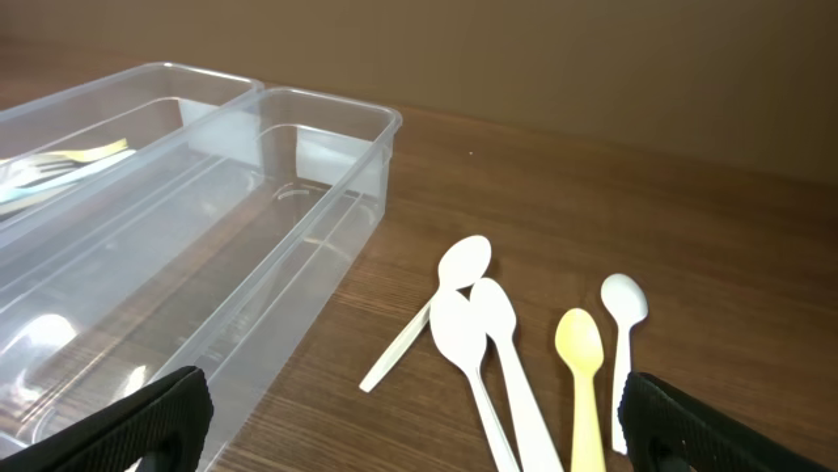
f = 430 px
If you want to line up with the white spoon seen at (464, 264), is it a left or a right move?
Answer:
right
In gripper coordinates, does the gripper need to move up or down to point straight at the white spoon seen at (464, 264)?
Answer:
down
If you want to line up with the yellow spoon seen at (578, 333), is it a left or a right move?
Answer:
right
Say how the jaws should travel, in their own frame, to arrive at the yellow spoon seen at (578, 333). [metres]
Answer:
right by 0.11, down by 0.12, forward by 0.17
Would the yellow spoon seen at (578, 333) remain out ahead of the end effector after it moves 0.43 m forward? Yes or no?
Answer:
No.
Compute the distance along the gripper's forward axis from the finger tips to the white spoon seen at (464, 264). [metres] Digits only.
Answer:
0.23
